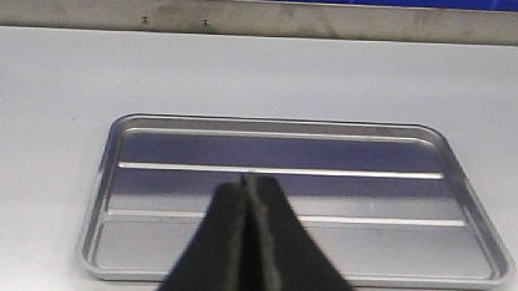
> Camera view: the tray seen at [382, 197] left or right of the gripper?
My answer: right.
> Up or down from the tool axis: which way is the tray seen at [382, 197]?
It's down in the gripper's frame.
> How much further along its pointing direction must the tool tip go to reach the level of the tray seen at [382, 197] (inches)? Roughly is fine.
Something like 9 in.
